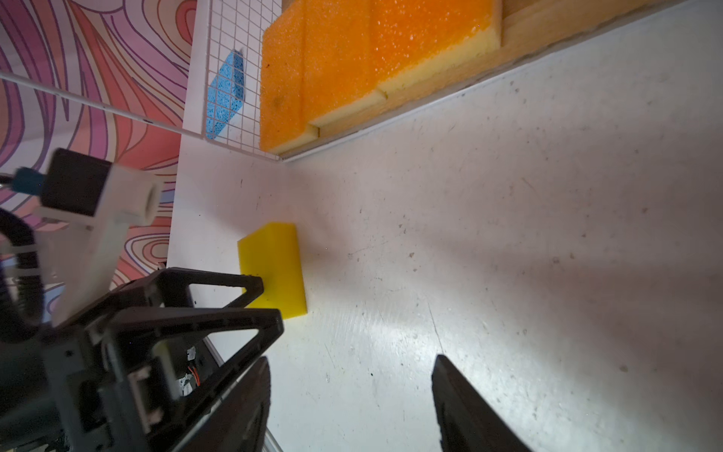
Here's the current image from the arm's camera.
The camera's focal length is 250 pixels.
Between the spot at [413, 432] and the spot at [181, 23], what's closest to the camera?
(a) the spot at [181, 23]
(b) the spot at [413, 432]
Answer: (b)
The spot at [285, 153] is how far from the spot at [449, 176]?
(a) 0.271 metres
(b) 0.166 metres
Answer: (b)
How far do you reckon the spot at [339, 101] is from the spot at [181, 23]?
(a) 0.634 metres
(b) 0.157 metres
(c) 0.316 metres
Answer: (a)
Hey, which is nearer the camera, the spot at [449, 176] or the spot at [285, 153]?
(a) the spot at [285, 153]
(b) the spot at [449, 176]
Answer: (b)
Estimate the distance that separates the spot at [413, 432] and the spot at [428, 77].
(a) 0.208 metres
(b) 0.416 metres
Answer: (a)
